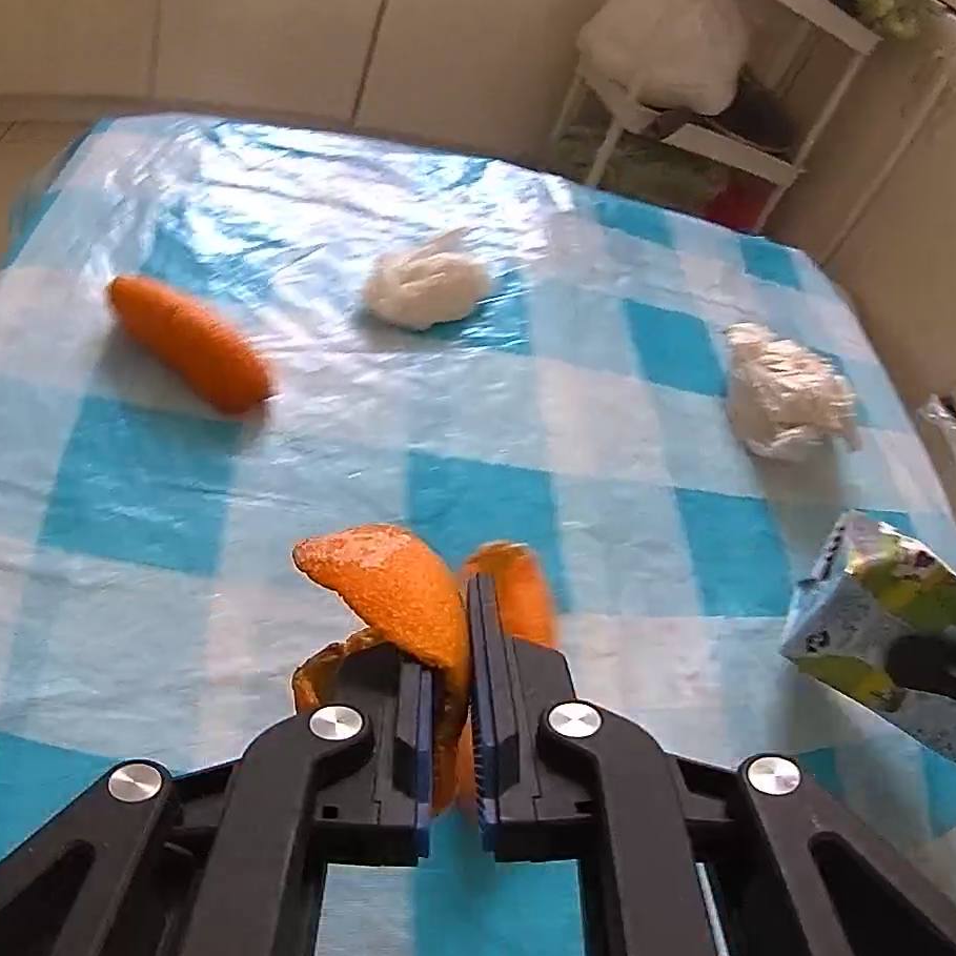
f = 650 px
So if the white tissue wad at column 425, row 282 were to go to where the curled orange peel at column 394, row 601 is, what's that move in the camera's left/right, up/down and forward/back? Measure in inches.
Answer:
0.0 left, then 3.4 down, then 6.2 back
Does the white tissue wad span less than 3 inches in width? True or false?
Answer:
true
